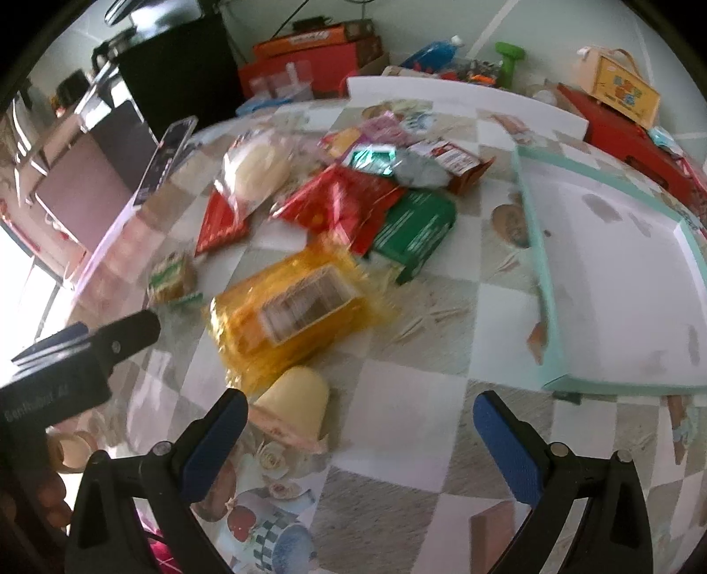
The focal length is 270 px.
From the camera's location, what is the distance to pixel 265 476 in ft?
0.436

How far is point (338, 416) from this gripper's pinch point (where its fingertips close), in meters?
0.030

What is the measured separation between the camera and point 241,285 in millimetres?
143

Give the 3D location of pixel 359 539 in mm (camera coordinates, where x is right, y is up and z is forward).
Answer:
(1, -124, 109)

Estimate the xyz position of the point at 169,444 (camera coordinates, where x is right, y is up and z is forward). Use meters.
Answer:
(-0.059, -0.042, 0.062)

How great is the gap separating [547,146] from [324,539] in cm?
44.1

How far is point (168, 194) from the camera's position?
0.803ft

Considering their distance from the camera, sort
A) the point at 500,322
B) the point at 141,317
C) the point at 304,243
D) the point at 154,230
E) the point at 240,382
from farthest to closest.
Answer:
the point at 154,230
the point at 304,243
the point at 500,322
the point at 240,382
the point at 141,317

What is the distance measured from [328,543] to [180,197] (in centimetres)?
36.2

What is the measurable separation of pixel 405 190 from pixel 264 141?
0.125 m

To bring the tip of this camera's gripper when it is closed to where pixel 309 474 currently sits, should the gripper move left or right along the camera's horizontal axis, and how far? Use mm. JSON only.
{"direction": "left", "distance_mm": 28}

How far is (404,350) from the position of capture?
0.157 m

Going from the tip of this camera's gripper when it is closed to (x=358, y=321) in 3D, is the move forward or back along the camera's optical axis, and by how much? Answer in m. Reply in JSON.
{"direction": "forward", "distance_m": 0.026}

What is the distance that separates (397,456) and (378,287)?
0.341ft

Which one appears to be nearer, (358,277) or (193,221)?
(358,277)

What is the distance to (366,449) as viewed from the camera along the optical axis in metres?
0.134

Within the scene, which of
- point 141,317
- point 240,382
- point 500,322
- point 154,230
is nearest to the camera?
point 141,317

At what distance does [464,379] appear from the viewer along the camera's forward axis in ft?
0.471

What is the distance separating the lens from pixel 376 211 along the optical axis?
16.7 centimetres

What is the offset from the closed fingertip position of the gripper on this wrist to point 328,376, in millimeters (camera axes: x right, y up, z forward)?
(-18, -2, 27)

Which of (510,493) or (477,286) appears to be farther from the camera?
(477,286)

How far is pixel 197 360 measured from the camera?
0.564ft

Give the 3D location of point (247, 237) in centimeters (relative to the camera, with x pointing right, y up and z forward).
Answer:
(-9.7, 6.5, 21.8)

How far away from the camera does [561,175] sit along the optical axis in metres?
0.200

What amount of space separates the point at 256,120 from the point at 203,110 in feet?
0.770

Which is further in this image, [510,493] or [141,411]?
[141,411]

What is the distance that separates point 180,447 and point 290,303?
87 mm
